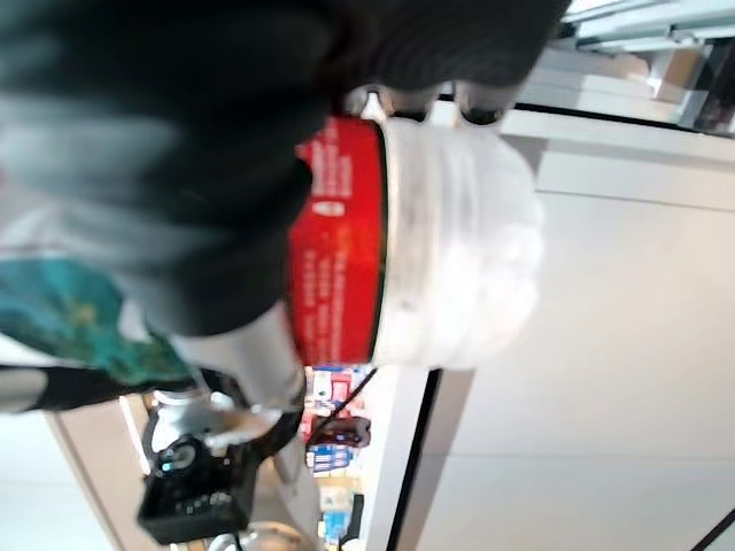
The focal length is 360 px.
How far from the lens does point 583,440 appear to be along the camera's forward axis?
53.7 centimetres

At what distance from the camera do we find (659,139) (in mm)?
334

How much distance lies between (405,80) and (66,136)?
2.40 inches

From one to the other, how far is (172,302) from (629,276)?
494 millimetres

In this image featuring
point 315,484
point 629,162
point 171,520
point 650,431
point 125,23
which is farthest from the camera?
point 650,431

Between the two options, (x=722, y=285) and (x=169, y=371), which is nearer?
(x=169, y=371)

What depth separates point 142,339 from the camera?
0.328ft

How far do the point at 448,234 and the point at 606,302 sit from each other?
0.445 meters

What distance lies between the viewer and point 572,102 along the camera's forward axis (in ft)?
1.322

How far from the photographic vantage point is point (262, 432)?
0.568 feet

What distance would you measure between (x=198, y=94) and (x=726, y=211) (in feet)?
1.746

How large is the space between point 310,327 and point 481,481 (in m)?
0.608

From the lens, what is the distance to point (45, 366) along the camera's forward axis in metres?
0.158

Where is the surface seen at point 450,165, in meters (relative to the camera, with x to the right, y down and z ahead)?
(0.024, -0.031, 0.087)

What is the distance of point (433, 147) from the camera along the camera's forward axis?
0.089 metres

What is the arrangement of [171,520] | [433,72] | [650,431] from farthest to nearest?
[650,431], [171,520], [433,72]

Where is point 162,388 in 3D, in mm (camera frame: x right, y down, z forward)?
(-81, 41, 157)

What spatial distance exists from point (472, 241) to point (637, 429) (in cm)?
63.0

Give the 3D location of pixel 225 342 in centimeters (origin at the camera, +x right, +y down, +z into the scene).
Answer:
(-2.6, 1.1, 7.7)

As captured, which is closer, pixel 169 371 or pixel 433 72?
pixel 433 72

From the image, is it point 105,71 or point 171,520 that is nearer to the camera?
point 105,71

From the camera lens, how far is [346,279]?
0.086m

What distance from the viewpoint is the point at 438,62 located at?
7.1 centimetres
